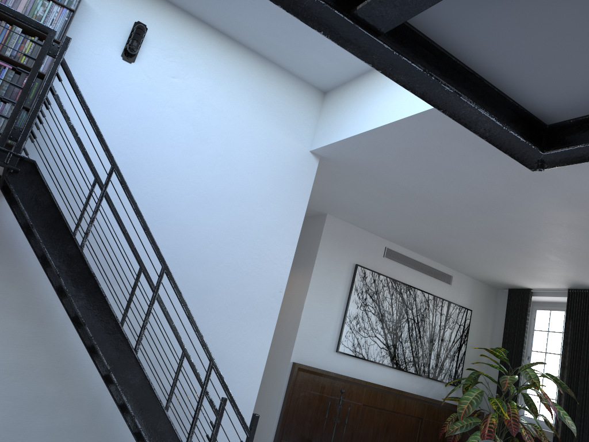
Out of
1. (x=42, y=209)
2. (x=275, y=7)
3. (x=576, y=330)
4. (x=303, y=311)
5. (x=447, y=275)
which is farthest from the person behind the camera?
(x=447, y=275)

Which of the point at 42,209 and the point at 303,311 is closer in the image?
the point at 42,209

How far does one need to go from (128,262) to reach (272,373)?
3.49 m

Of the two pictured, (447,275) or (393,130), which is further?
(447,275)

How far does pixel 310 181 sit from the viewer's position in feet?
17.3

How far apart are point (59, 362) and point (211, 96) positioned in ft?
8.49

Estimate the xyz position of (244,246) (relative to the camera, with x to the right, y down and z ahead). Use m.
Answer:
(-0.47, 0.43, 4.78)

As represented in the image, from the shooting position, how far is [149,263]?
14.1 ft

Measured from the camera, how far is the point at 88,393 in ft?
12.9

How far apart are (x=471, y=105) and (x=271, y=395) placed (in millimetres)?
6382

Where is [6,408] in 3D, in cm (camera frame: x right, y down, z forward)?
(-206, 148, 364)

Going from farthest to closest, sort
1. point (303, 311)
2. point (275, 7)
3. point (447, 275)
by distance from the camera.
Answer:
point (447, 275)
point (303, 311)
point (275, 7)

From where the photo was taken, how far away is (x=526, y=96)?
1155 millimetres

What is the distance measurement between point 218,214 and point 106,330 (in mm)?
1659

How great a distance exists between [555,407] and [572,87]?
7.22 m

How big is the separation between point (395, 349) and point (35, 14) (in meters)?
6.32

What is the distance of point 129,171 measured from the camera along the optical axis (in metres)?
4.29

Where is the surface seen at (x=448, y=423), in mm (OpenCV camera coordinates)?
(2279, 3284, 7520)

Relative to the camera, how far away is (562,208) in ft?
16.5

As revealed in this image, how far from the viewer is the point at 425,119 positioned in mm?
4061

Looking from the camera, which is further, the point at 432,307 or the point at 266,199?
the point at 432,307

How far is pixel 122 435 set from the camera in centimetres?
403

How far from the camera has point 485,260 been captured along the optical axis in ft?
24.8
